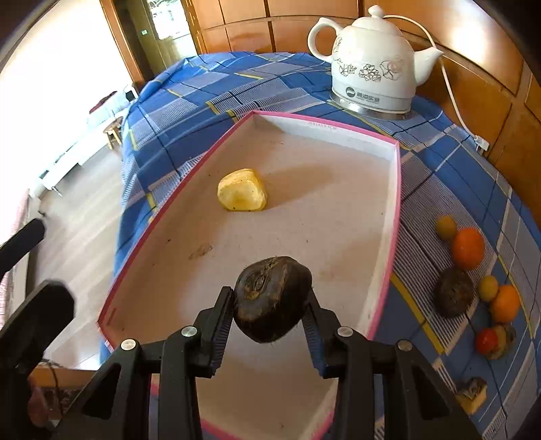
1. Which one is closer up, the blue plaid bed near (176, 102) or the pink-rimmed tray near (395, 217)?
Pretty sure it's the pink-rimmed tray.
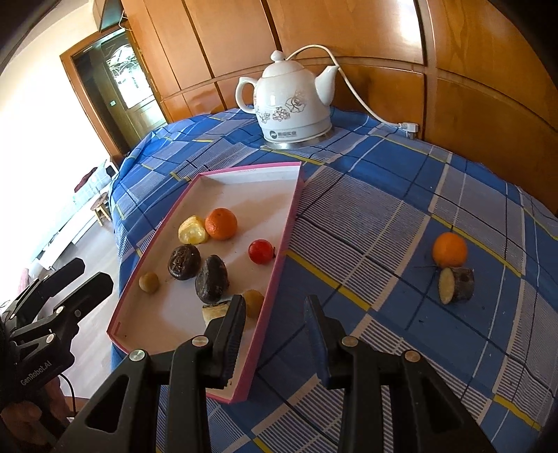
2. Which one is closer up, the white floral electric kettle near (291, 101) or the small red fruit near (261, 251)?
Pretty sure it's the small red fruit.
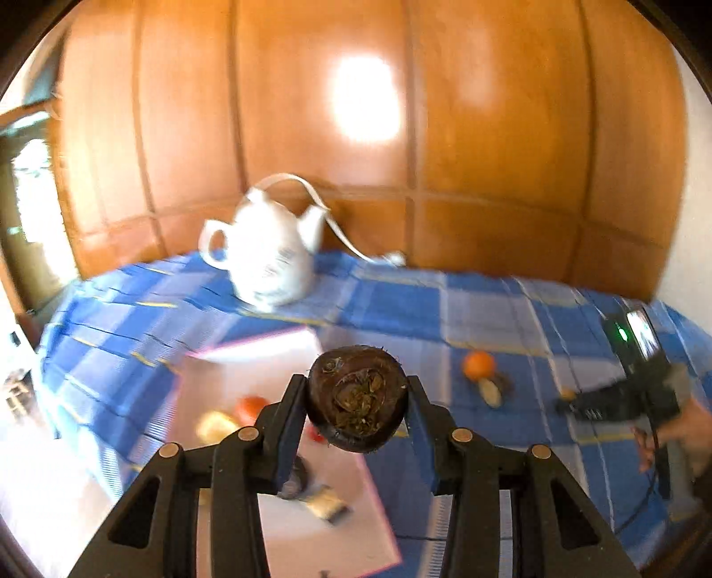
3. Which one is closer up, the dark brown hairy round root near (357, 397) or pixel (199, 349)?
Pretty sure it's the dark brown hairy round root near (357, 397).
